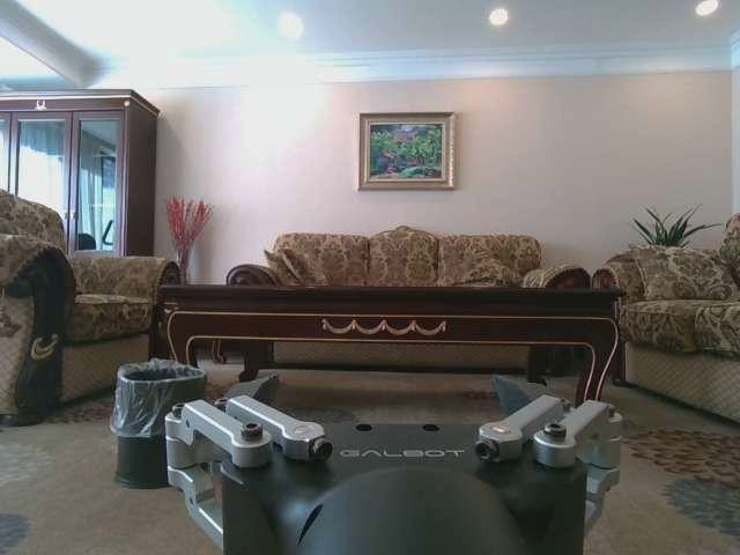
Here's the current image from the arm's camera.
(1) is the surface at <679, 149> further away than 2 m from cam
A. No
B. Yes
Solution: B
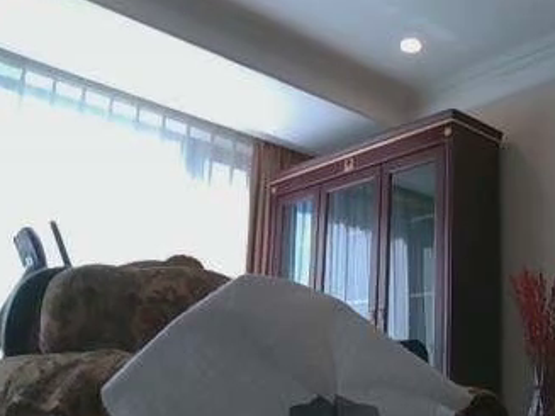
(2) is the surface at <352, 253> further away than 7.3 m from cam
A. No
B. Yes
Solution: A
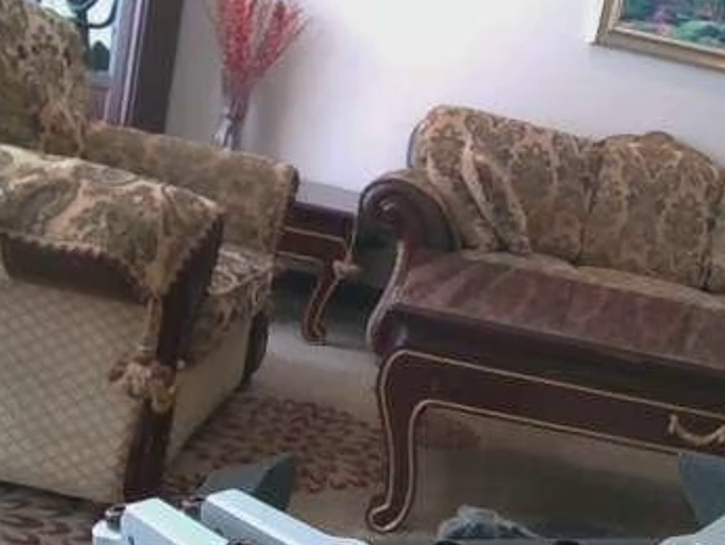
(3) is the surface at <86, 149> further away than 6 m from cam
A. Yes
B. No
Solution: B
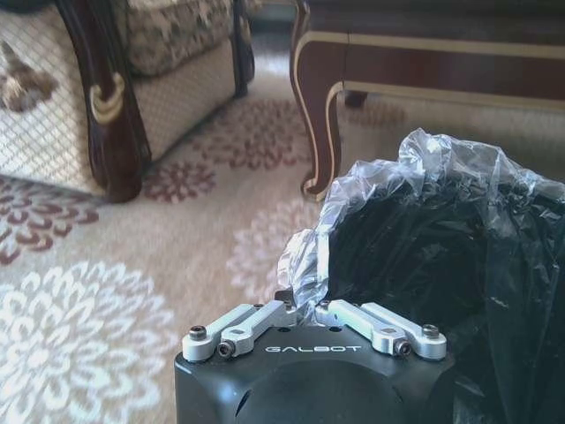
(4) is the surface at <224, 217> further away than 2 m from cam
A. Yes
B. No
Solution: B
